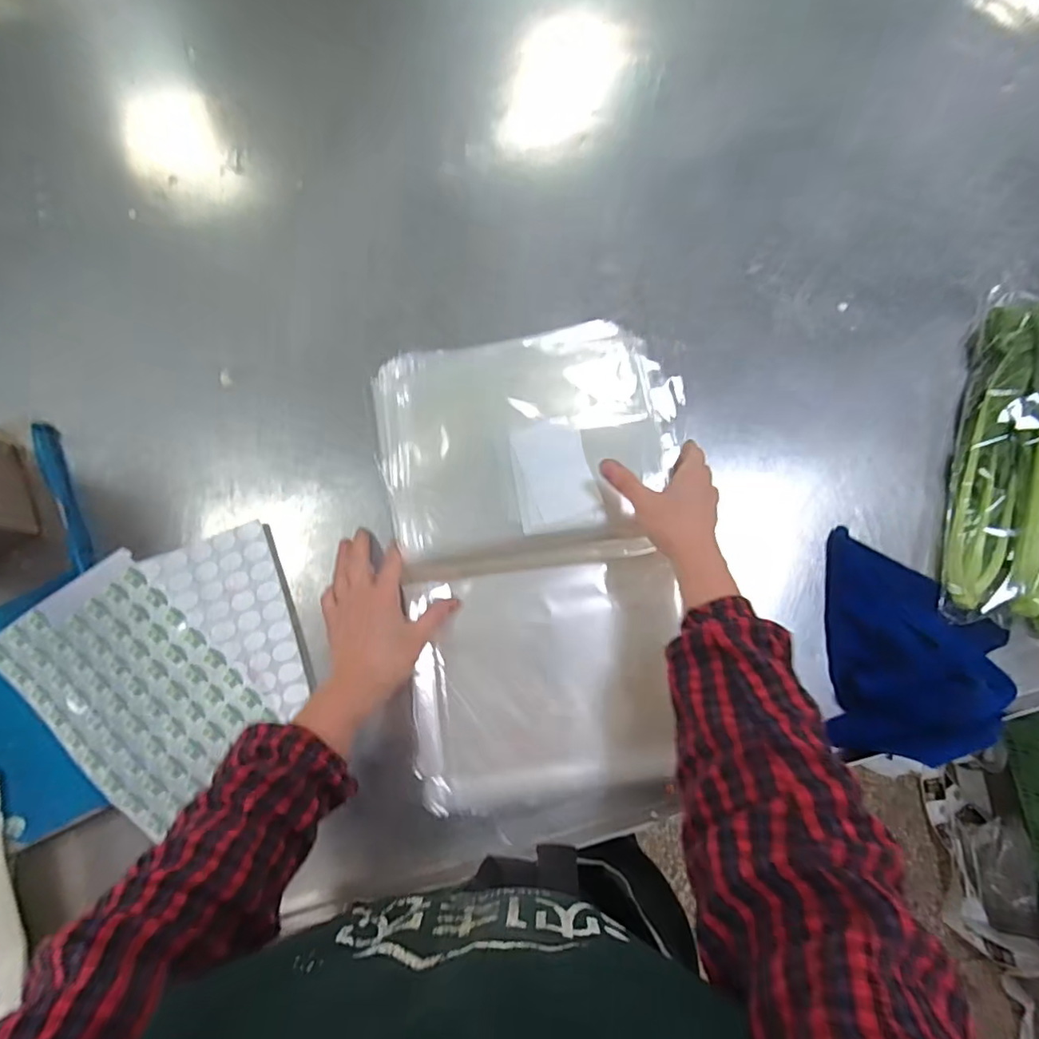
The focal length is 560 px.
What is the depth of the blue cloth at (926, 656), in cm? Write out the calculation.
Edge pixels: (845, 528), (845, 760)
Actual size ≈ 20.7 cm
Size in pixels = 760 - 528 = 232 px
Depth = focal length × actual size / size in pixels = 560 × 20.7 / 232 = 50.0 cm
